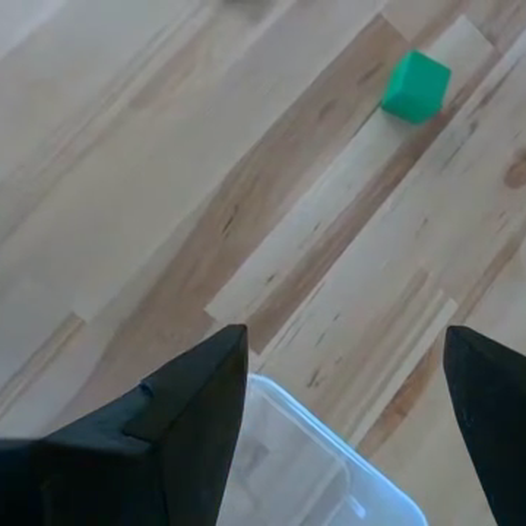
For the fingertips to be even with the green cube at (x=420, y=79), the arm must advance 225mm.
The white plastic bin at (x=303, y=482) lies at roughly 297mm from the camera.
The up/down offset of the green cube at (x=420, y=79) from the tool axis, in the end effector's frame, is 65mm up.
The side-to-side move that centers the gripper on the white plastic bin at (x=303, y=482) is 16mm to the left.
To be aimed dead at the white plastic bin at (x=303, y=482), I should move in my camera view down.
